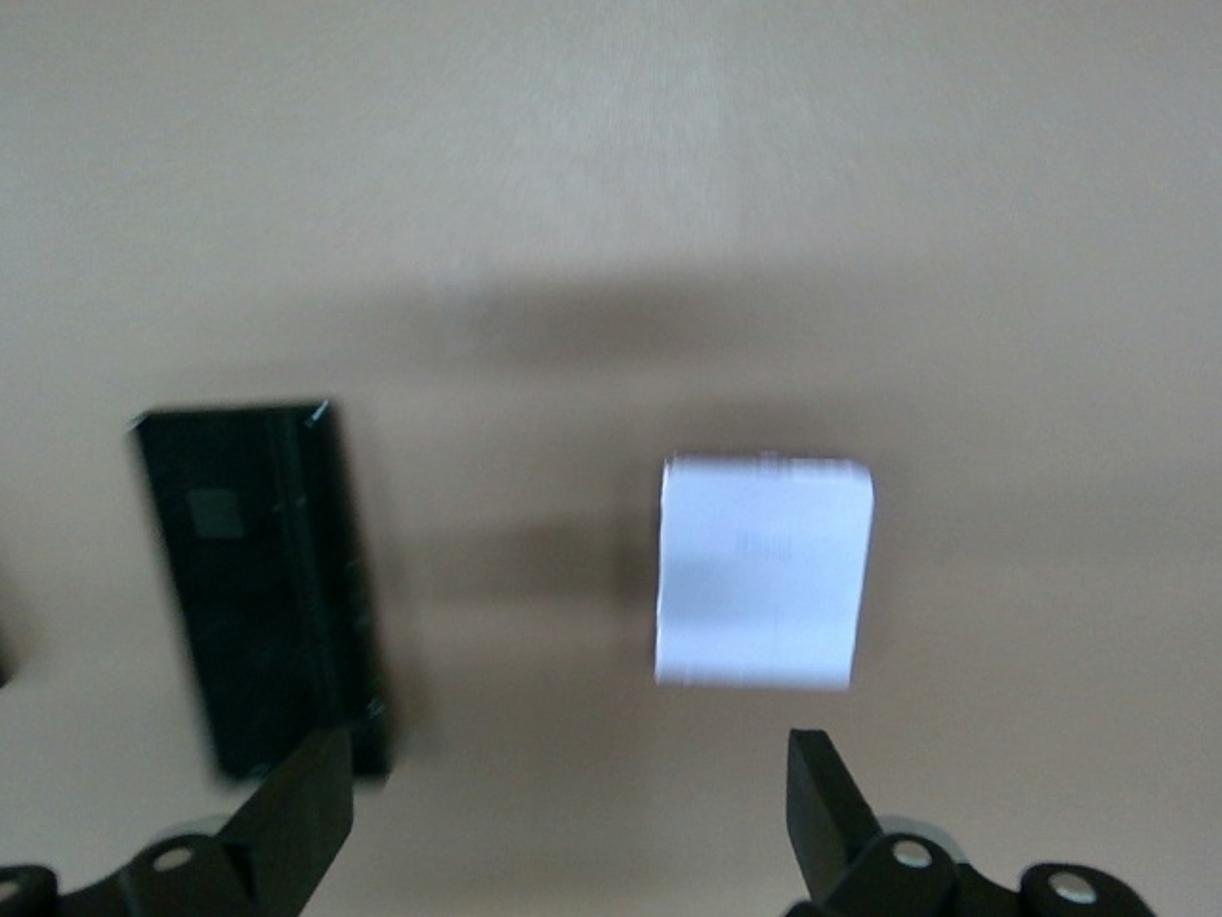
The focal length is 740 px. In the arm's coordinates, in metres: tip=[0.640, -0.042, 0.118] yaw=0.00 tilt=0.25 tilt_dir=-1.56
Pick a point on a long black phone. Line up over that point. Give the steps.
Long black phone: pixel (264, 583)
Spot straight below the gripper: (587, 526)
Offset right in the image ≈ -0.122 m
Offset up in the image ≈ -0.018 m
Image right, in the arm's axes = (cos(yaw), sin(yaw)) = (cos(0.00), sin(0.00)) = (1.000, 0.000)
Image up, in the arm's axes = (-sin(yaw), cos(yaw)) = (0.000, 1.000)
Move = offset right * image right + offset up * image up = -0.122 * (1.000, 0.000) + (-0.018) * (0.000, 1.000) = (-0.122, -0.018) m
Target = tip + move = (0.640, -0.042) + (-0.122, -0.018) = (0.518, -0.060) m
Length of the move = sqrt((-0.122)^2 + (-0.018)^2) = 0.123 m
Already lined up (within 0.02 m)? 0.123 >= 0.02, so no
